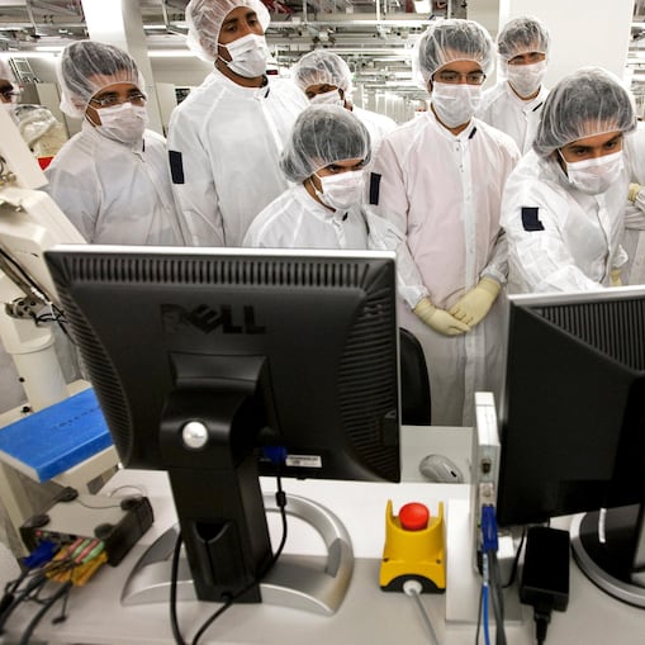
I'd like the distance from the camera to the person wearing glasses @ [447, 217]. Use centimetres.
163.2 cm
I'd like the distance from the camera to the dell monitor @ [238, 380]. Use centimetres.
71.1 cm
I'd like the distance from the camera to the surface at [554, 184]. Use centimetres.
126.7 cm
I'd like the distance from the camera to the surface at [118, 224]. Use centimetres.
162.7 cm
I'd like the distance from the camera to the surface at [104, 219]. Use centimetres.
160.9 cm
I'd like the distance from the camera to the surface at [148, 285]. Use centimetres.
69.1 cm
